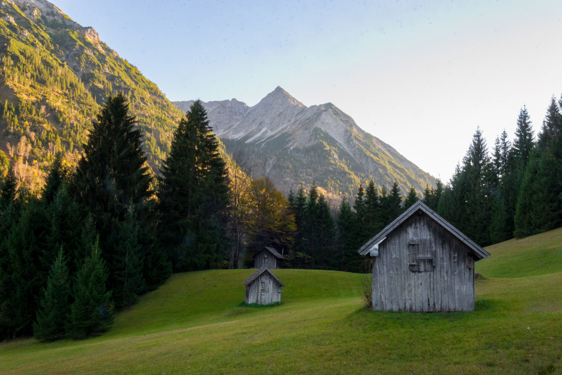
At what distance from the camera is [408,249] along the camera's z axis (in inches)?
659

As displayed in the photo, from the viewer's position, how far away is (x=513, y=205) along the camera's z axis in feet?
185

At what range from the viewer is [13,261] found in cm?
2980

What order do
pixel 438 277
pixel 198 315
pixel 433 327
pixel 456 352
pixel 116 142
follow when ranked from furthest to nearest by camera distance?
pixel 116 142, pixel 198 315, pixel 438 277, pixel 433 327, pixel 456 352

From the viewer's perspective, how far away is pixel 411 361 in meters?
10.8

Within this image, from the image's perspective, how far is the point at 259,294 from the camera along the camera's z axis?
32094 mm

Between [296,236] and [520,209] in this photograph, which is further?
[296,236]

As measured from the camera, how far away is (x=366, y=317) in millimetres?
15641

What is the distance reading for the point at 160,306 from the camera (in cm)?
3272

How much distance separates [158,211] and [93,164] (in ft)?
29.9

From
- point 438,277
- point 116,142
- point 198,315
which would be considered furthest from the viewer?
point 116,142

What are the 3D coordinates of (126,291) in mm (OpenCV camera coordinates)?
(-15656, 10584, 32625)

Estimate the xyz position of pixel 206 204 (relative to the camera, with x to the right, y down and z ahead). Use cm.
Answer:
(-1053, 243, 4547)

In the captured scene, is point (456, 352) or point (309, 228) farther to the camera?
point (309, 228)

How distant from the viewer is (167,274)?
39.6 m

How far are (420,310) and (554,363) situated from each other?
723 centimetres

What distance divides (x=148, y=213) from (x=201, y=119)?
55.8 feet

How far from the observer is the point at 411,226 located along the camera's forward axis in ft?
55.5

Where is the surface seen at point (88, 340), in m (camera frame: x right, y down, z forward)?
(-15.08, 11.96, 25.14)

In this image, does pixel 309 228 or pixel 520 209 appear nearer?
pixel 520 209

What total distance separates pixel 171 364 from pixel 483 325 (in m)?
12.8

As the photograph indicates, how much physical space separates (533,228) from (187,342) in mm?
54489

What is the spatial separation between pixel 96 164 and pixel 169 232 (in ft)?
40.2
